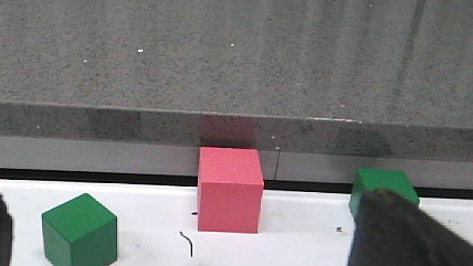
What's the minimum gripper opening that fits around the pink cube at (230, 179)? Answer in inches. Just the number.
2.4
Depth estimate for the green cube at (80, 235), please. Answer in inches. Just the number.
17.6
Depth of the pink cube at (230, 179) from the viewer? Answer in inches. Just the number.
20.1
